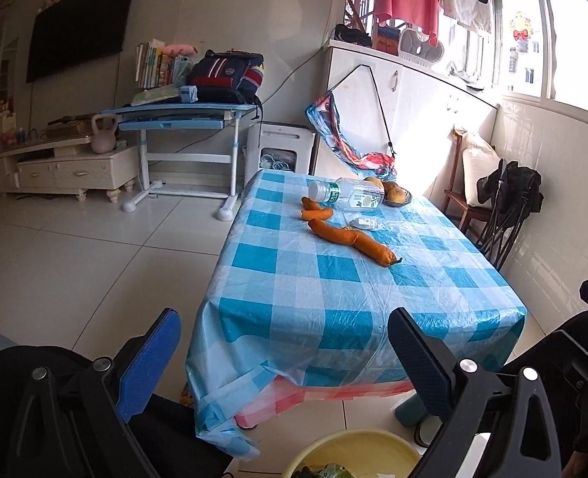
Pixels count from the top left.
Q: For the backpack at (x=228, y=76) and the yellow bucket at (x=363, y=451), which is farther from the camera?
A: the backpack
Q: Is it the small crumpled white wrapper at (x=363, y=223) or the spot at (x=217, y=259) that's closer to the camera?
A: the small crumpled white wrapper at (x=363, y=223)
Q: the camera and the table at (x=351, y=296) more than 100 millimeters apart? Return a boolean.
A: true
Q: What depth would a depth sensor at the camera report for the blue desk at (x=183, y=117)?
A: 1033 millimeters
Q: How far into the scene is the spot at (x=264, y=316), counting from the camera?
A: 253 millimeters
Q: Need to know if the spot at (x=322, y=60) is further from the camera than the spot at (x=201, y=375). Return a boolean.
A: true
Q: Depth difference? the spot at (x=143, y=196) vs. the spot at (x=271, y=364).
A: 1068 millimeters
